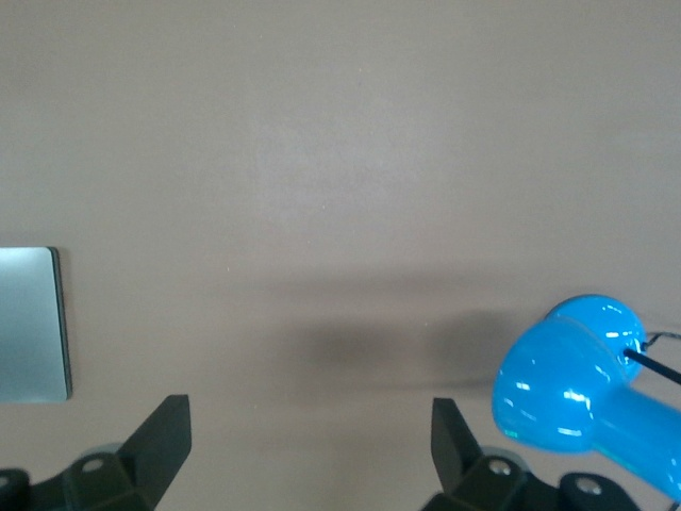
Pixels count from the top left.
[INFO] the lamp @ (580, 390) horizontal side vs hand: right
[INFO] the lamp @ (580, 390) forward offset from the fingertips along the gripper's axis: 12 centimeters
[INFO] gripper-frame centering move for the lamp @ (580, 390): right 18 centimeters and down 5 centimeters
